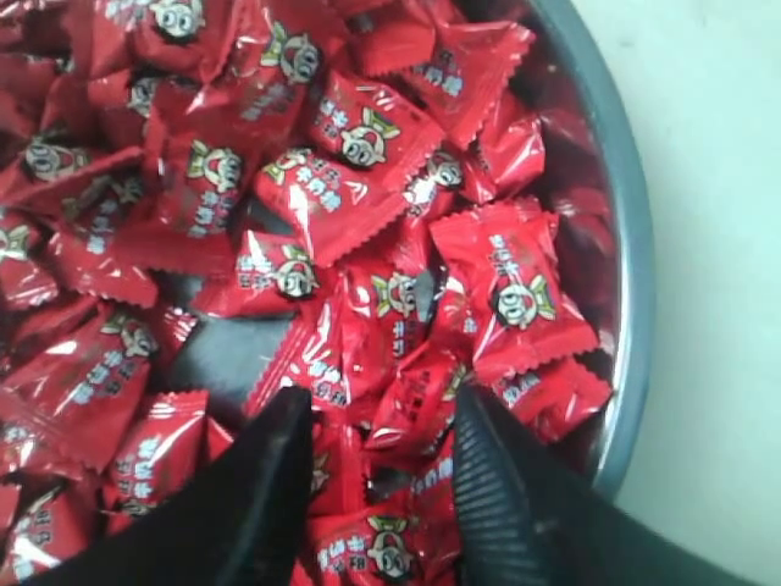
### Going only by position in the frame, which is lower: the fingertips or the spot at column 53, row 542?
In the frame, the spot at column 53, row 542 appears lower than the fingertips.

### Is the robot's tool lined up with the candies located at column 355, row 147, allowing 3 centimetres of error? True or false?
False.

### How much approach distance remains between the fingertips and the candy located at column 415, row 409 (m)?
Still 0.023 metres.

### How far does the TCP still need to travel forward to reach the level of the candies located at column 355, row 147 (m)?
About 0.050 metres, forward only.

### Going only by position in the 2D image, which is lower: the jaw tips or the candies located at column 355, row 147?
In the 2D image, the jaw tips appear lower than the candies located at column 355, row 147.

